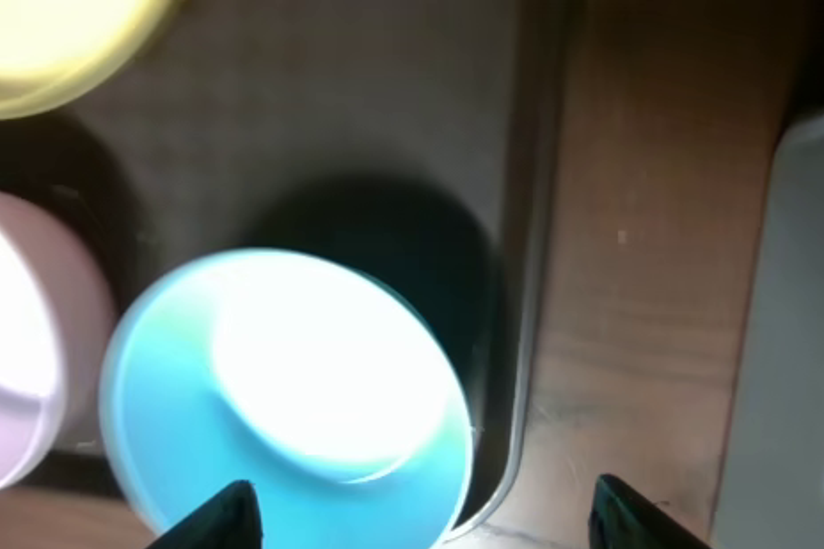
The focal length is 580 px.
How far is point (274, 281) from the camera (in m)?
0.20
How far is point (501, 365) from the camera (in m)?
0.21
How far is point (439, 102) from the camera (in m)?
0.19
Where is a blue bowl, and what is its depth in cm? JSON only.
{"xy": [354, 532], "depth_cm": 20.9}
